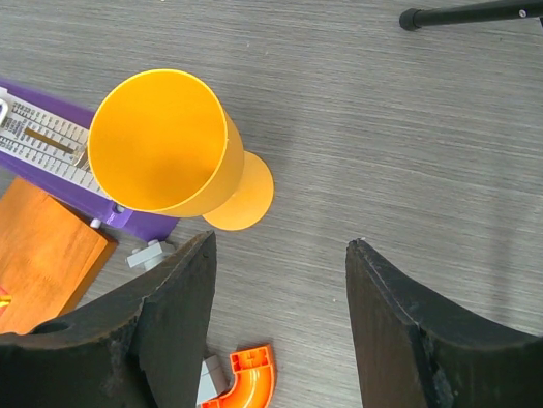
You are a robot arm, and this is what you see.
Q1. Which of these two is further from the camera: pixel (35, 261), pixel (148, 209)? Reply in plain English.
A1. Between pixel (35, 261) and pixel (148, 209), the more distant from the lens is pixel (35, 261).

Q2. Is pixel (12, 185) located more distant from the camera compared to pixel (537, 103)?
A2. Yes.

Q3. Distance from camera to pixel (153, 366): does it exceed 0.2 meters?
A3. No.

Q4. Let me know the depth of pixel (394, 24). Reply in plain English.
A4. The photo places pixel (394, 24) at a depth of 0.412 meters.

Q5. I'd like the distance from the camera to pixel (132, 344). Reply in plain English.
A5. The depth at pixel (132, 344) is 0.072 meters.

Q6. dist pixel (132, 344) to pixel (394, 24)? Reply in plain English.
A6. The distance separating pixel (132, 344) and pixel (394, 24) is roughly 0.414 meters.

